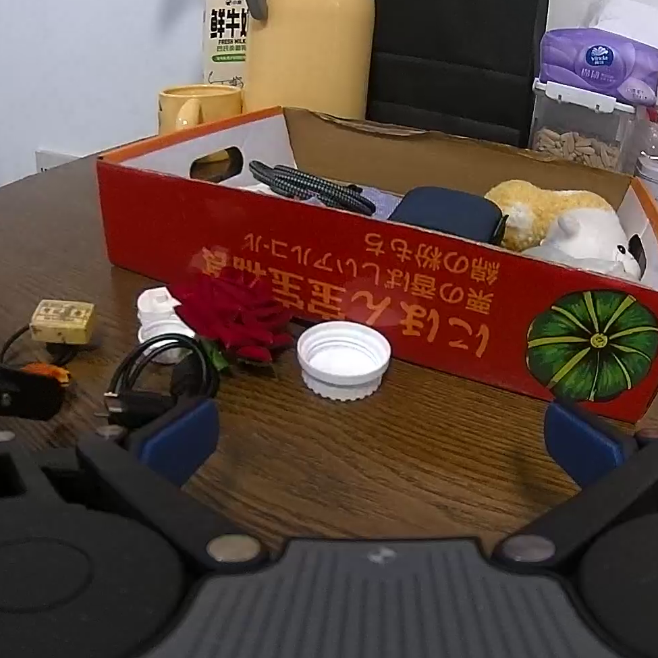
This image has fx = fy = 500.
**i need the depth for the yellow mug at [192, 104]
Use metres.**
0.458 metres

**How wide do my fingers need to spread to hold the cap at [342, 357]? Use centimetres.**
3.9 centimetres

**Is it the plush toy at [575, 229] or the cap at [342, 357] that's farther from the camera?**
the plush toy

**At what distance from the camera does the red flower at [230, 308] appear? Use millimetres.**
209 millimetres

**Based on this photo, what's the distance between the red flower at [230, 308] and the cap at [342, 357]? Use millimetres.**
53 millimetres

